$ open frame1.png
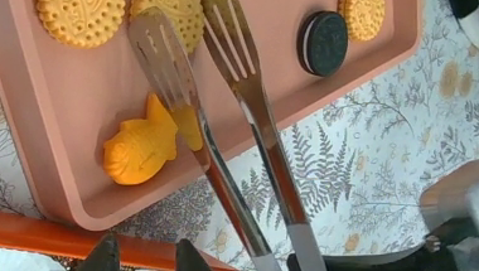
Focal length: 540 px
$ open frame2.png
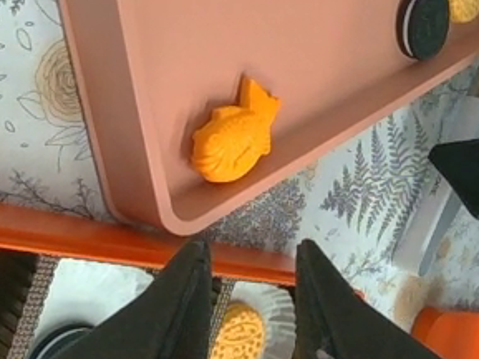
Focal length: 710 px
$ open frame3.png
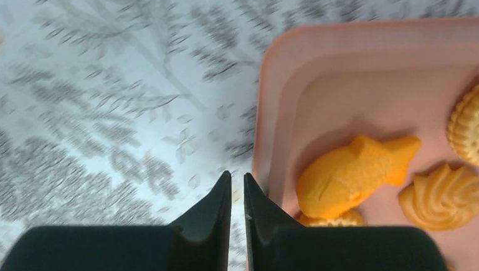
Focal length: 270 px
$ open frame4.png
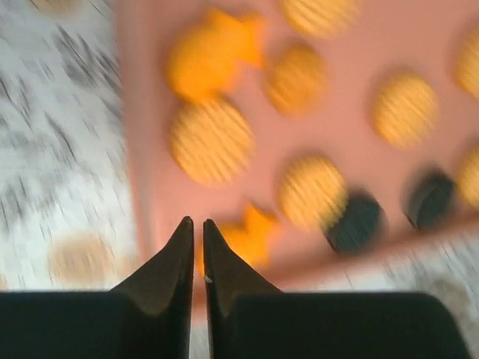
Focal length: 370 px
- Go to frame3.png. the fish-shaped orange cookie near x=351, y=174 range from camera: 13 cm
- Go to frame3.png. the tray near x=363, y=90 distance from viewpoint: 13 cm
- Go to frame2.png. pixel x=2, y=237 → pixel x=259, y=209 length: 20 cm
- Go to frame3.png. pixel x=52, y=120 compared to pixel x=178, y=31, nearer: pixel x=178, y=31
